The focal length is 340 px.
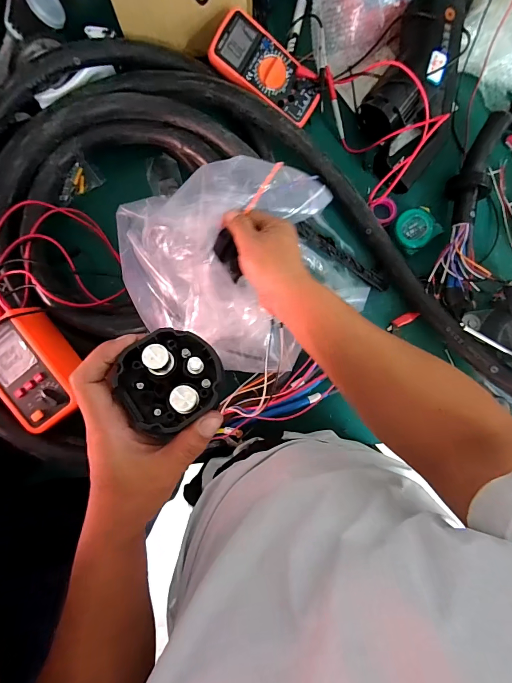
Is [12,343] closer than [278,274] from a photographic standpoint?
No

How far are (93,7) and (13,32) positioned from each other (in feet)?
0.473

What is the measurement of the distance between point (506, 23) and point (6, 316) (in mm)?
853

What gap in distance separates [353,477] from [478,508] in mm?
109

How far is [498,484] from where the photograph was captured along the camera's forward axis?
0.230 meters

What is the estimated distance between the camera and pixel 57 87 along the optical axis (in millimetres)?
522

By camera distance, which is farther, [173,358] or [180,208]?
[180,208]

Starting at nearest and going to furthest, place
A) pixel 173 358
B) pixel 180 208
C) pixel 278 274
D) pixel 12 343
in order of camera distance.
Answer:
pixel 173 358, pixel 278 274, pixel 180 208, pixel 12 343

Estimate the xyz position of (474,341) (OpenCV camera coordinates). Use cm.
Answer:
(30.3, 0.0, 47.1)

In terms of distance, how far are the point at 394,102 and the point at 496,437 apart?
0.480m

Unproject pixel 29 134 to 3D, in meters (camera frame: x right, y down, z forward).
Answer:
(-0.320, -0.292, 0.483)

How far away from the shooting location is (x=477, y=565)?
0.625 ft

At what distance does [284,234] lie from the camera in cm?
34.1

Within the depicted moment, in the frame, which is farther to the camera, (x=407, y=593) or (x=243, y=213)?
(x=243, y=213)

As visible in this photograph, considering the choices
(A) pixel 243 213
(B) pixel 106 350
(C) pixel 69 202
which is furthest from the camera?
(C) pixel 69 202

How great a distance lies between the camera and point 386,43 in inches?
21.18

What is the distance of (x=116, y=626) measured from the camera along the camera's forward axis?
0.827 ft

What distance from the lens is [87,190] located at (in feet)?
1.860

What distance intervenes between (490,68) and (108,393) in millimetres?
719

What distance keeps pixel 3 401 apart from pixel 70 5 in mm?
665

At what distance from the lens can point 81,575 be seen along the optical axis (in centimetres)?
25.3

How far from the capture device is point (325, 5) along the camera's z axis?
50.0 cm

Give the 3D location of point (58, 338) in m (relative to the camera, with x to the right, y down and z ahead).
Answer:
(-0.294, -0.005, 0.509)
